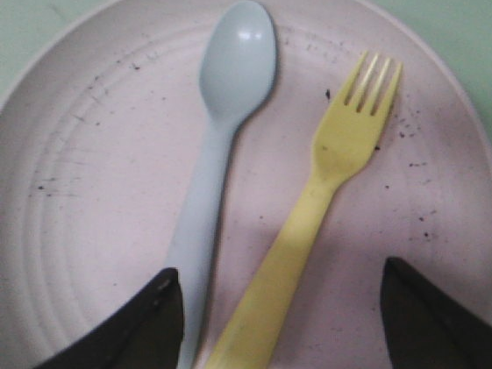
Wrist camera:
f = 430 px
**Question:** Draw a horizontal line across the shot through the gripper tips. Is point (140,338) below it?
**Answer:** Yes.

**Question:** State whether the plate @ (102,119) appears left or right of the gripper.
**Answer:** Left, I think.

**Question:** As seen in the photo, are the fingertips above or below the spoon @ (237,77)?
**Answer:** The fingertips appear below the spoon @ (237,77) in the photo.

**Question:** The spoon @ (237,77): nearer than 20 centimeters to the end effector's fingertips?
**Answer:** Yes

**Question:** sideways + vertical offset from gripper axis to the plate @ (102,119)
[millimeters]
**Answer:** Move the gripper 79 millimeters to the left and 29 millimeters up.

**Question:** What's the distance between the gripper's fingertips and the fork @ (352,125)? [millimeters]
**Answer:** Distance is 86 millimeters.

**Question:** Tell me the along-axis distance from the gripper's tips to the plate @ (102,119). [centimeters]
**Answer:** Approximately 8.5 centimeters.

